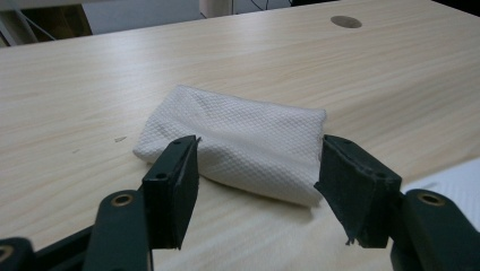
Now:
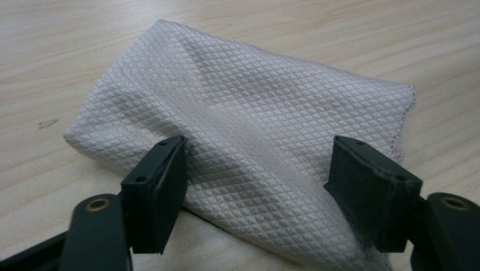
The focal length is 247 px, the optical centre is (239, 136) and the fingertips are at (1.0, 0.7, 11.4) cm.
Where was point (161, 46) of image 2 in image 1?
[181, 99]
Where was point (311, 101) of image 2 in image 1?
[271, 122]
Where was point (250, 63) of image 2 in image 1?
[234, 105]
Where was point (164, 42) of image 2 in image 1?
[182, 96]
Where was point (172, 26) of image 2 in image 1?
[186, 88]
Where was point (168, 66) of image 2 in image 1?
[186, 108]
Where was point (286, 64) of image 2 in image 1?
[254, 104]
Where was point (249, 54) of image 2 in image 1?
[233, 100]
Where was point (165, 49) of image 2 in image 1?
[184, 100]
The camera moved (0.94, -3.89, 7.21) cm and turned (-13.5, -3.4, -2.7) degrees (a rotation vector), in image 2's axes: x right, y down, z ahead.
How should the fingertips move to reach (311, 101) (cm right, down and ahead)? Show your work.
Match in image 1: (271, 122)
Lens distortion: small
With the camera's turn undone = (271, 122) rotated by (13.5, 3.4, 2.7) degrees = (290, 63)
Shift in y = 63 - 101 = -38 px
Pixels from centre = 63 - 136 = -73 px
Depth = (focal length * move down - pixels from centre * move ahead) / shift = (247 * (-3.89) - (-73) * 7.21) / (-38) = (-960.83 - (-526.33)) / (-38) = -434.5 / (-38) = 11.4 cm
Right of the camera = (x - centre x) * depth / focal length = (311 - 239) * 11.4 / 247 = 3.3 cm
Down from the camera = (y - centre y) * depth / focal length = (101 - 136) * 11.4 / 247 = -1.6 cm
From the fingertips = (right, down, depth) - fingertips = (3.3, -1.6, 11.4) - (1.0, 0.7, 11.4) = (2.3, -2.3, 0.0) cm
Between the fingers? no
